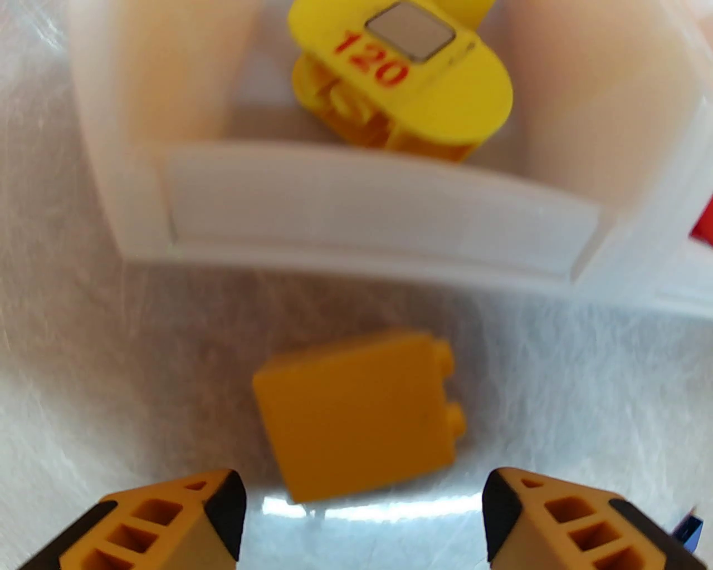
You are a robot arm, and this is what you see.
(1) I'm checking: the yellow brick at pixel (357, 411) further than 100 mm from the camera?
Options: Yes | No
Solution: No
(2) Is it the case that point (329, 432) is closer to the camera than point (146, 327)?
Options: No | Yes
Solution: Yes
(3) What is the true 3D distance from the yellow brick at pixel (357, 411) to point (187, 344)?
Options: 498 mm | 58 mm | 243 mm | 119 mm
Solution: 58 mm
(4) Point (572, 249): more than 40 mm from the lens or not?
Options: Yes | No
Solution: Yes
(5) What is the depth value of point (187, 344)?
Options: 102 mm | 61 mm | 36 mm
Solution: 102 mm
(6) Could you estimate how far point (262, 510) is from the camera?
Options: 159 mm | 104 mm
Solution: 104 mm
